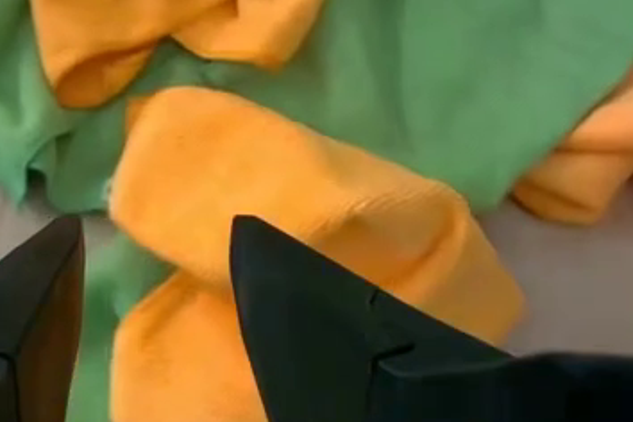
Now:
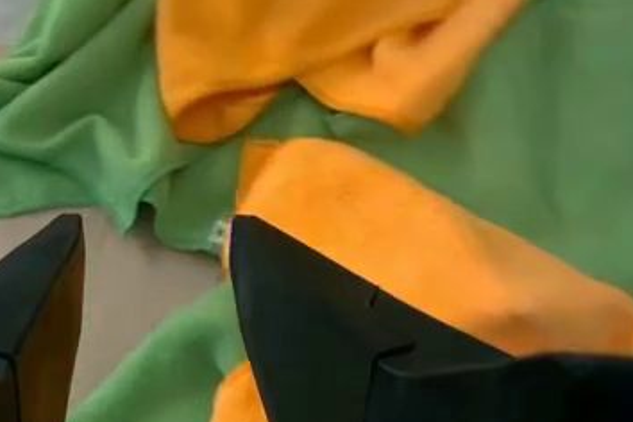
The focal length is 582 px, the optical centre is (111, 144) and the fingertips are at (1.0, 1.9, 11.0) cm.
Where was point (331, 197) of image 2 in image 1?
[206, 141]
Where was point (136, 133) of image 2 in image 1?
[20, 104]
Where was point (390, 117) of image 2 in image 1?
[256, 59]
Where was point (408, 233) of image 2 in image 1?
[270, 163]
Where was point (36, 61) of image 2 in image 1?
out of view
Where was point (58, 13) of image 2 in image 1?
out of view
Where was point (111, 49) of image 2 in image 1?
out of view
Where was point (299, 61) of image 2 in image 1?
[171, 17]
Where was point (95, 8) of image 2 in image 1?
out of view
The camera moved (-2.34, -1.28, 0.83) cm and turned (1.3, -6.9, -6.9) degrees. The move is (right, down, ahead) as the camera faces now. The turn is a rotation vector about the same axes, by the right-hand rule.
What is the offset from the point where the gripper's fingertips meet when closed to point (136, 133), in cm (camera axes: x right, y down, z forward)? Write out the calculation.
Same point in image 1: (20, 104)
Lens distortion: small
Corrected for the turn = (20, 104) rotated by (-1.3, 6.9, 6.9) degrees = (95, 111)
Disparity in x = 95 - 136 = -41 px
Pixels from centre = 95 - 111 = -16 px
Depth = (focal length · move right - pixels from centre · move ahead) / disparity = (582 · (-2.34) - (-16) · 0.83) / (-41) = (-1361.88 - (-13.28)) / (-41) = -1348.6 / (-41) = 32.9 cm
Right of the camera = (x - centre x) · depth / focal length = (136 - 111) · 32.9 / 582 = 1.4 cm
Down from the camera = (y - centre y) · depth / focal length = (133 - 144) · 32.9 / 582 = -0.6 cm
Offset = (right, down, depth) - fingertips = (1.4, -0.6, 32.9) - (1.0, 1.9, 11.0) = (0.4, -2.5, 21.9) cm
Between the fingers? no
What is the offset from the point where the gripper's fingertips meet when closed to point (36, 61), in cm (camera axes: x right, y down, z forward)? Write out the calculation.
Same point in image 1: out of view, so can't triangulate
Depth ≈ 34.4 cm
Right of the camera = (x - centre x) · depth / focal length = (36 - 111) · 34.4 / 582 = -4.4 cm
Down from the camera = (y - centre y) · depth / focal length = (61 - 144) · 34.4 / 582 = -4.9 cm
Offset = (right, down, depth) - fingertips = (-4.4, -4.9, 34.4) - (1.0, 1.9, 11.0) = (-5.4, -6.8, 23.4) cm
Between the fingers? no
